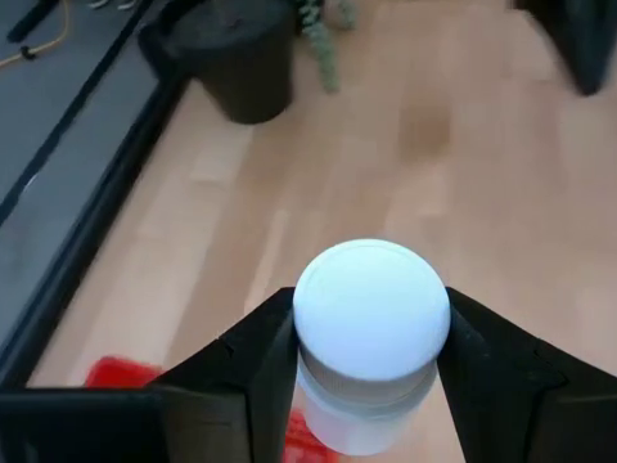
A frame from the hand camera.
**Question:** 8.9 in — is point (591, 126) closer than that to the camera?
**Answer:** no

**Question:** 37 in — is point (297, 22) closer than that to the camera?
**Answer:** yes

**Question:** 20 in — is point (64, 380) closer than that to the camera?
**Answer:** yes

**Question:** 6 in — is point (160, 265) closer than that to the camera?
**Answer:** no

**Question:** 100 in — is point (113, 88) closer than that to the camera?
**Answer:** yes

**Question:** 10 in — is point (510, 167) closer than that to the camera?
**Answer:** no

